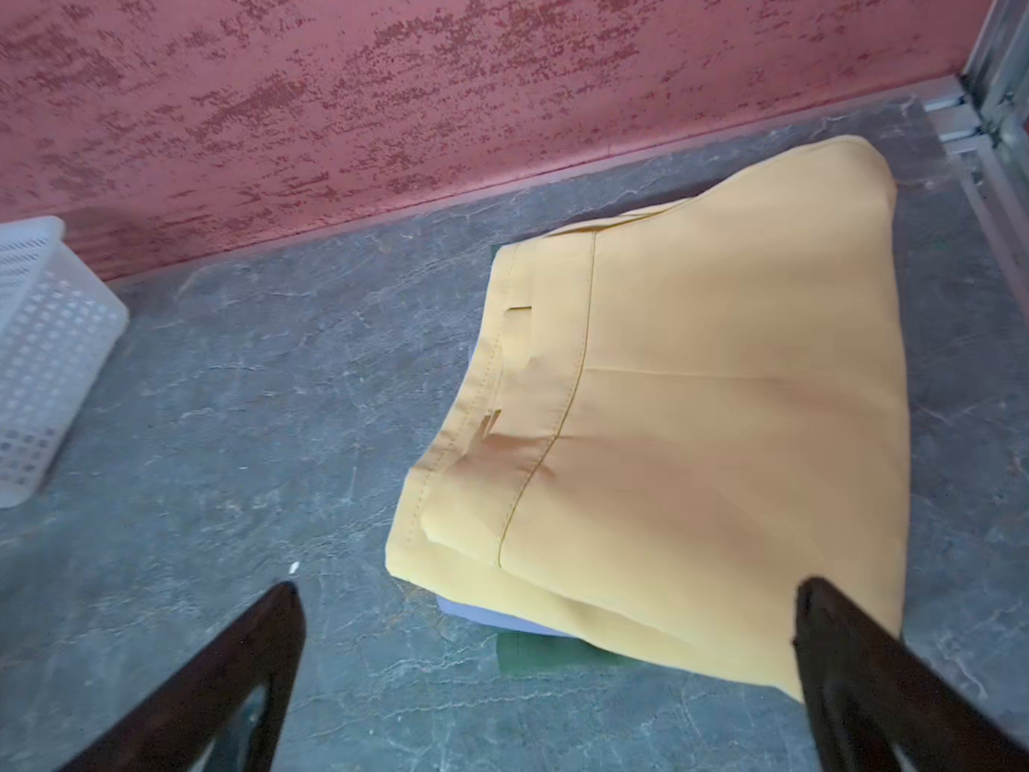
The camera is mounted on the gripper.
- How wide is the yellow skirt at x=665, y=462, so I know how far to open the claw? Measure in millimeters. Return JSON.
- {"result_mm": 219}
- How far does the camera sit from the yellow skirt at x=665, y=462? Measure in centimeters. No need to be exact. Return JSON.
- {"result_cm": 22}
